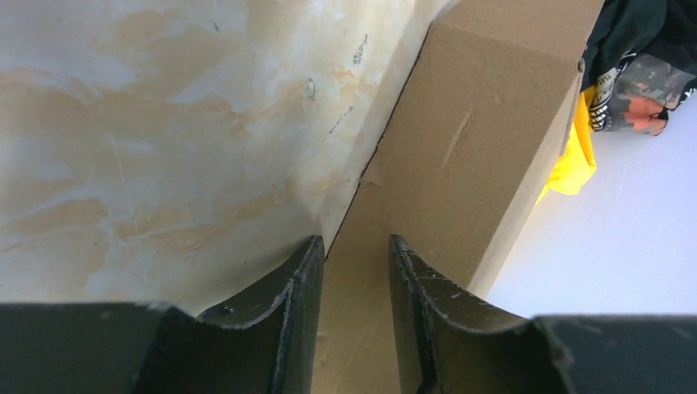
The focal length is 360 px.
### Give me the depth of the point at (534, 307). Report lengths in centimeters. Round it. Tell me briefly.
70 cm.

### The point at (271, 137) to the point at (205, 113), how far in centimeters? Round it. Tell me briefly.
2 cm or so.

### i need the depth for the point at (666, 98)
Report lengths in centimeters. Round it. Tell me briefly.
It's 56 cm away.

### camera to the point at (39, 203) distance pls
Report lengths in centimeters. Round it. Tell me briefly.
Looks like 6 cm.

